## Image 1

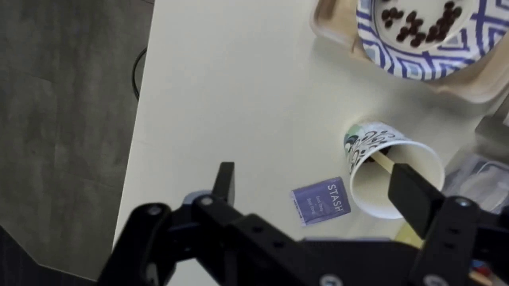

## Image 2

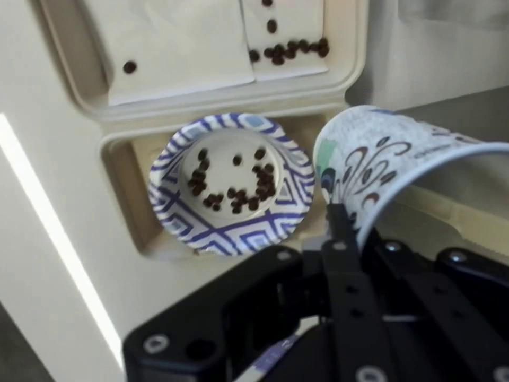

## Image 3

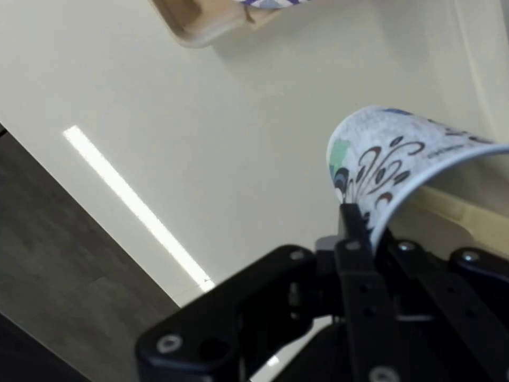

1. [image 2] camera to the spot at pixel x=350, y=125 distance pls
0.200 meters.
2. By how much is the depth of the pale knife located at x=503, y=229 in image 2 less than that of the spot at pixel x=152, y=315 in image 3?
1.615 meters.
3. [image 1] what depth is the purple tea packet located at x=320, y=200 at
0.434 meters.
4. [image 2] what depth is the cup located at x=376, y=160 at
0.156 meters.
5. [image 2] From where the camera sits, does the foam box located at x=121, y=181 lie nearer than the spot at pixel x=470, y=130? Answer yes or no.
No.
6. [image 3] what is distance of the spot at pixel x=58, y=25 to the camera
0.322 meters.
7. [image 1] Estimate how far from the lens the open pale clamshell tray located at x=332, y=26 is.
0.326 meters.
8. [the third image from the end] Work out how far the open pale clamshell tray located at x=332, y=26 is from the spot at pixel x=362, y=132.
0.126 meters.
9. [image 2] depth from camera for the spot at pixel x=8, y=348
1.743 meters.
